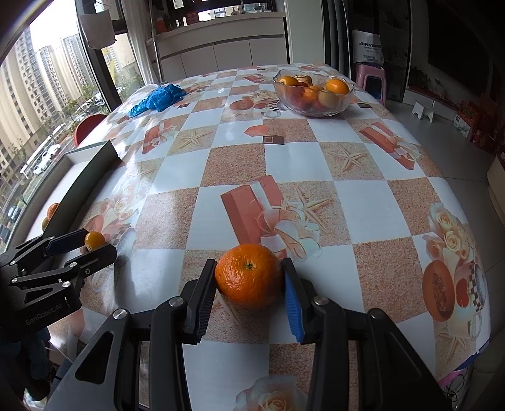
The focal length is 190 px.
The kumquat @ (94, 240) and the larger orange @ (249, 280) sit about 15.7 cm from each other.
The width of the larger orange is 3.6 cm.
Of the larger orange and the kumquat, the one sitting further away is the kumquat.
